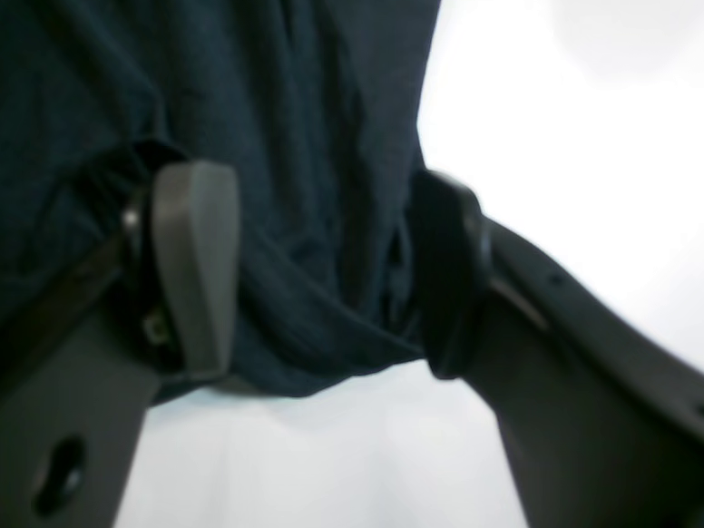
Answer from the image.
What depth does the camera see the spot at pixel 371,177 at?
Estimated at 0.188 m.

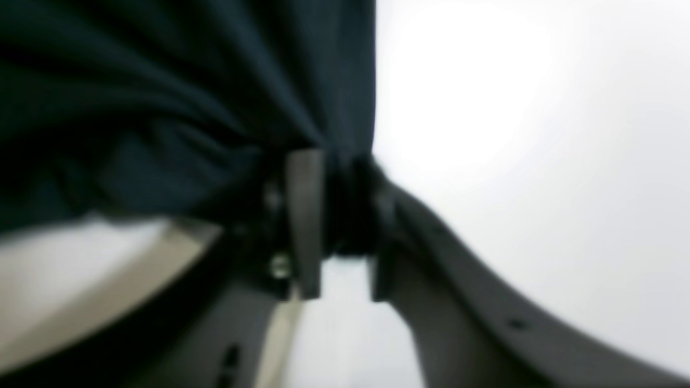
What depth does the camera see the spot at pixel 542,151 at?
Estimated at 0.154 m.

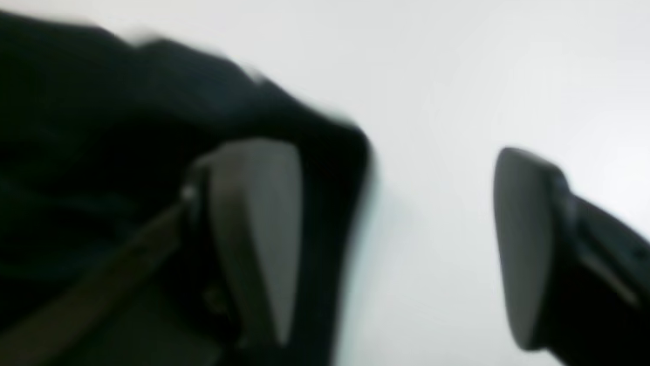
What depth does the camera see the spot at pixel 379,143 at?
Estimated at 0.185 m.

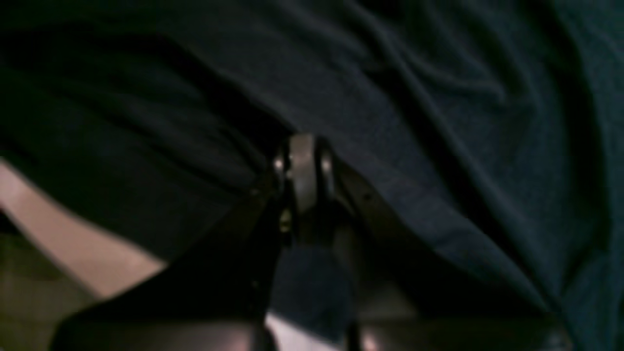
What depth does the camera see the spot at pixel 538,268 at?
Estimated at 0.150 m.

